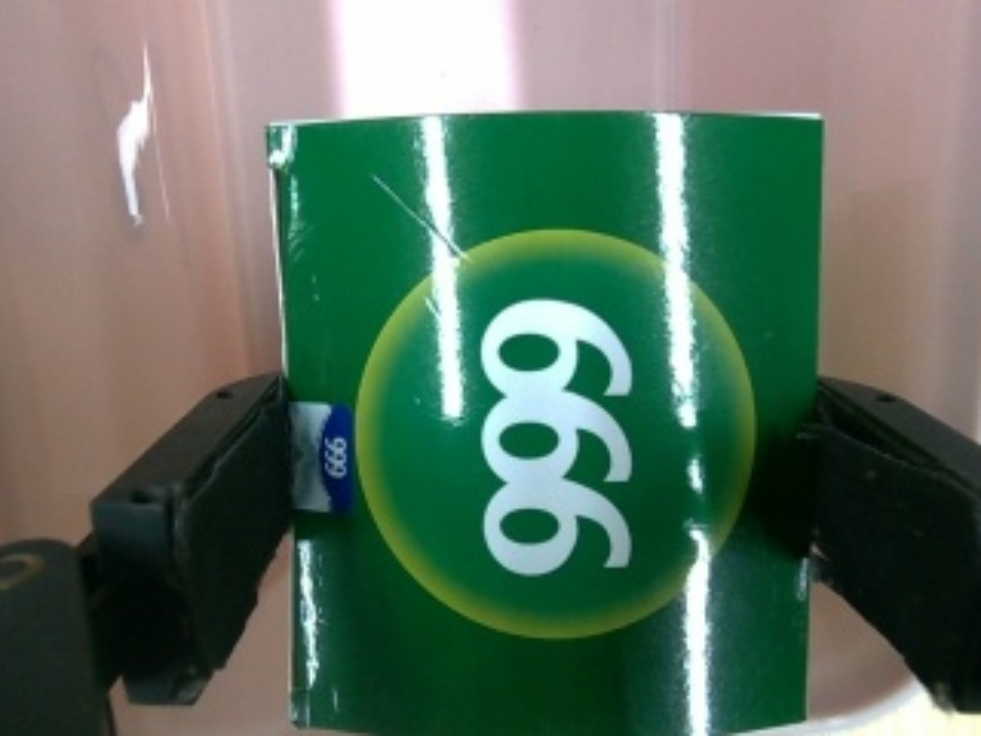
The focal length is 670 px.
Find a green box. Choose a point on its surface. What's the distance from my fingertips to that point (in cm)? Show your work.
Where the fingertips would meet: at (535, 406), depth ≈ 11.2 cm
Green box: at (550, 265), depth ≈ 8.1 cm
Ahead = object depth − fingertip depth = 8.1 − 11.2 = -3.1 cm
Right of the fingertips ≈ -0.1 cm
Down from the fingertips ≈ -1.9 cm
Straight-line distance = √(ahead² + right² + down²) = √((-3.1)² + (-0.1)² + (-1.9)²) = 3.6 cm
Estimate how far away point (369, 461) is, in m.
0.087
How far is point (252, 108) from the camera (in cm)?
20.5
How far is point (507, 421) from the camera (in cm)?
8.4
